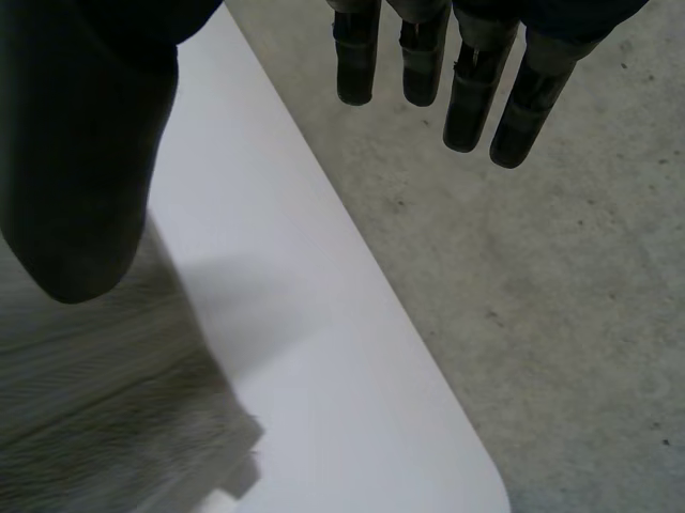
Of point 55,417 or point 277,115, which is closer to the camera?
point 55,417

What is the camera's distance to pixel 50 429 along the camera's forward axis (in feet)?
0.622

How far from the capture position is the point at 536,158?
53.9cm

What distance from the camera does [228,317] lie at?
0.321 m

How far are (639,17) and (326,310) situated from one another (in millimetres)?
487

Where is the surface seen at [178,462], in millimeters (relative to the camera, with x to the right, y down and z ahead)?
(-88, 115, 230)

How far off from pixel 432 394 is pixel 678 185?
38.4 centimetres

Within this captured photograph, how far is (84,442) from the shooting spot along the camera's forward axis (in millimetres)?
198

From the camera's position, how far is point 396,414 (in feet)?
1.469

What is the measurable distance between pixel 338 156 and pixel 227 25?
274 millimetres

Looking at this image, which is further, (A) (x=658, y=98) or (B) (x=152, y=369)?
(A) (x=658, y=98)

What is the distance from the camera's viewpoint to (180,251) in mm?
320

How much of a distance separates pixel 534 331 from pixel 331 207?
0.328 metres

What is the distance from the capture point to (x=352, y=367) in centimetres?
42.6

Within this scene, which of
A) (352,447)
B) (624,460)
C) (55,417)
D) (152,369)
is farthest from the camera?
(624,460)

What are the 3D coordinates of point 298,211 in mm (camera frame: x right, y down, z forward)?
(-50, -51, 519)

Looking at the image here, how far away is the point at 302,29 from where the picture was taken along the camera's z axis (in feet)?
2.137

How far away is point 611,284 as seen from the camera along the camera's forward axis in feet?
1.714

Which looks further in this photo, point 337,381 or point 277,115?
point 277,115

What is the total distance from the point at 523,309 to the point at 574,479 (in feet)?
0.794

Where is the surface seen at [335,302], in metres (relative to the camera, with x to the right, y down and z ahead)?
(-0.003, 0.056, 0.470)

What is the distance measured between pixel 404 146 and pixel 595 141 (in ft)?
0.791

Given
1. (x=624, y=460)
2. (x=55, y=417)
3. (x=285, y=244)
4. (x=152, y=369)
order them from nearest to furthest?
(x=55, y=417)
(x=152, y=369)
(x=285, y=244)
(x=624, y=460)
